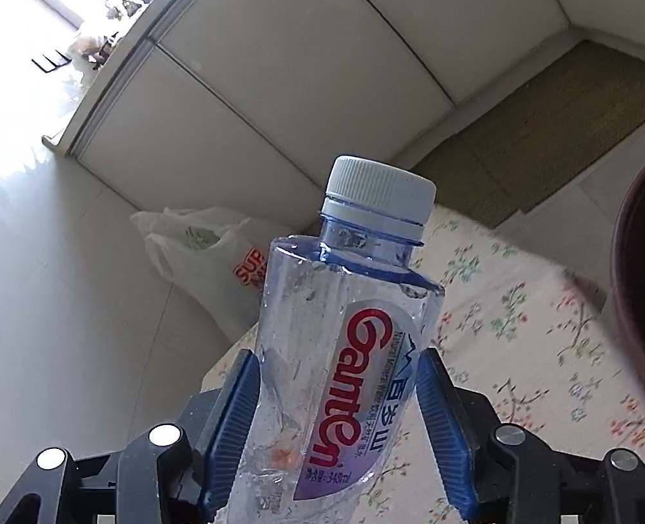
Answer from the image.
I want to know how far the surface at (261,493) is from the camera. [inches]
The estimated depth of the surface at (261,493) from the camera is 4.4in.
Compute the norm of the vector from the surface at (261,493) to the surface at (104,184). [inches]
Measured point to point, the surface at (261,493) and the surface at (104,184) are 42.8in apart.
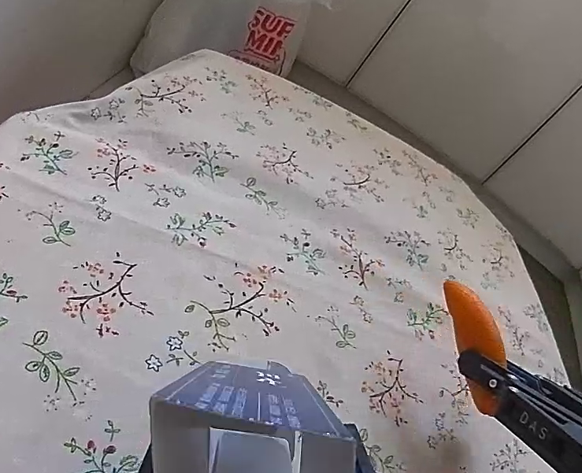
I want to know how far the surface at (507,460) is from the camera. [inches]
The estimated depth of the surface at (507,460) from the camera is 13.6in.
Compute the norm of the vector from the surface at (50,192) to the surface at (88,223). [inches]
Measured point to point, the surface at (50,192) and the surface at (88,223) are 1.4in apart.
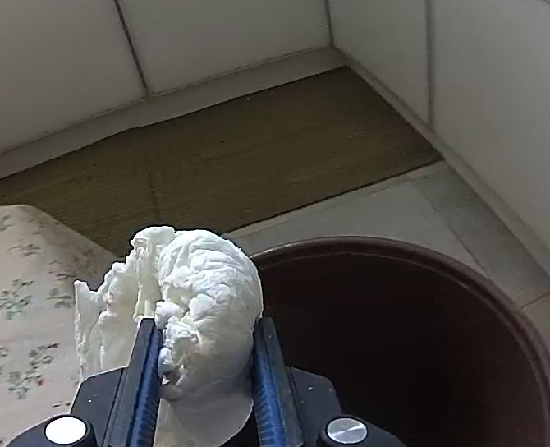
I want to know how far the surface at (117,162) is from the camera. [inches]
The estimated depth of the surface at (117,162) from the camera is 38.9in.
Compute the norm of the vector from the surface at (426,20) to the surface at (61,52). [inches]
Measured point to point, the surface at (426,20) and the surface at (61,52) are 26.0in apart.
